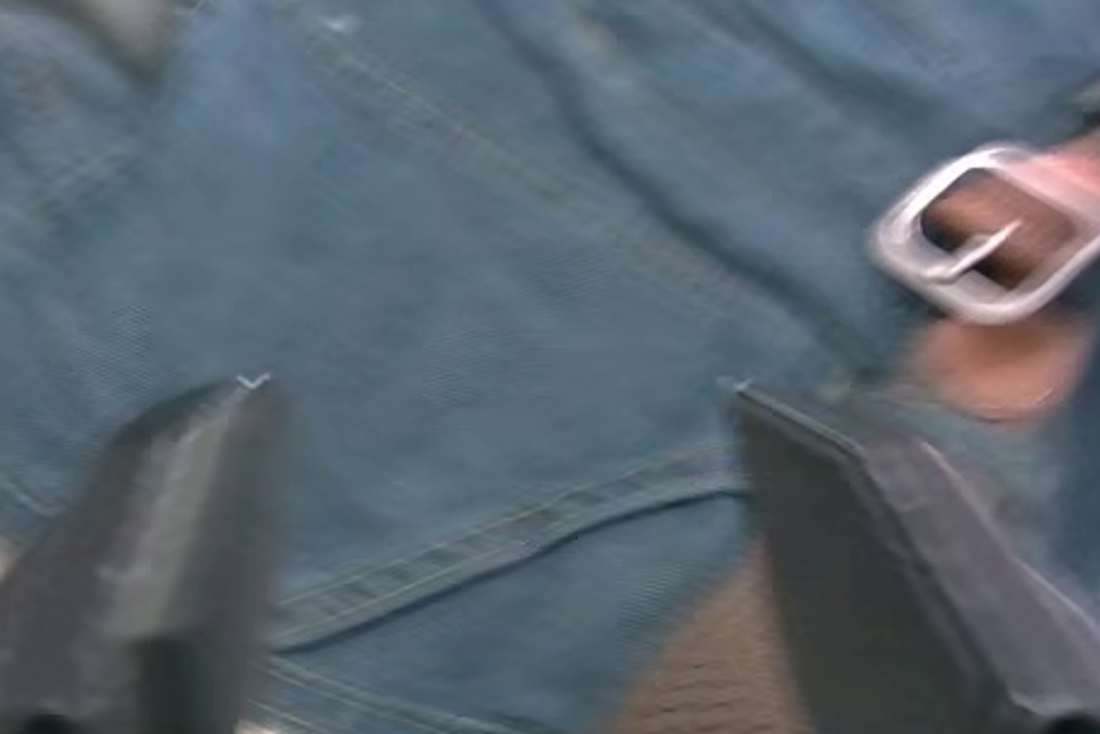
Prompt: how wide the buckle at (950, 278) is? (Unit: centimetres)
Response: 4.5 centimetres.

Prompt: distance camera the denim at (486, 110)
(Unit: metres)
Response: 0.254 metres.

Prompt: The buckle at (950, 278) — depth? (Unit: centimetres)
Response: 22.9 centimetres.

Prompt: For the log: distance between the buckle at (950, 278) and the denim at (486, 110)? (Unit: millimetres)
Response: 123 millimetres.

